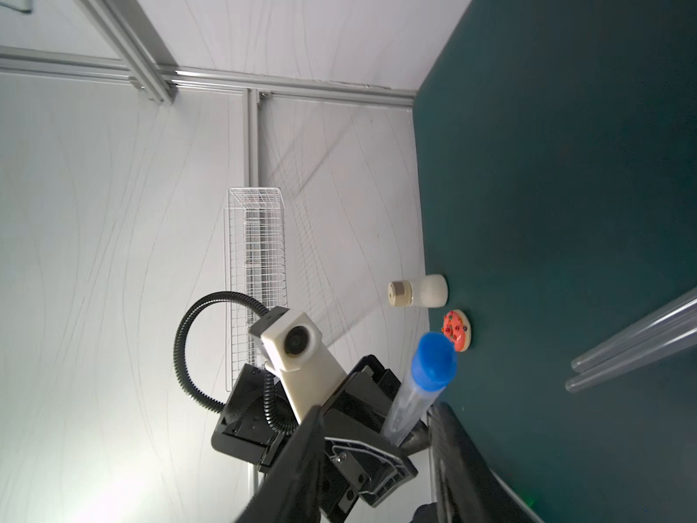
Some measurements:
Q1. Depth to the spot at column 143, row 504, please. No need to be exact.
A1. 61 cm

Q2. Can you tell how far the spot at column 640, row 92 is from the camera? No need to be exact.
A2. 22 cm

Q3. The spot at column 494, row 100 — depth? No need to be exact.
A3. 41 cm

Q4. Distance, the spot at column 51, row 502 to the spot at column 337, row 115? No need to be exact.
A4. 90 cm

